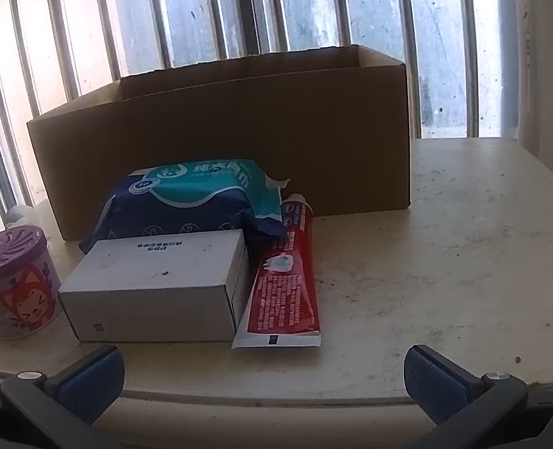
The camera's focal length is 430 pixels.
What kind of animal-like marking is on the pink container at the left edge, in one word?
Fox
What's the as-the-crow-flies distance from the toothpaste tube at pixel (285, 285) to the bench at pixel (475, 266)?
I'd say 117 millimetres.
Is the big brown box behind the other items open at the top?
Yes, its top is open.
Pixel (517, 353) — depth?
175 millimetres from the camera.
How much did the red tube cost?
I can't tell its price from the photo.
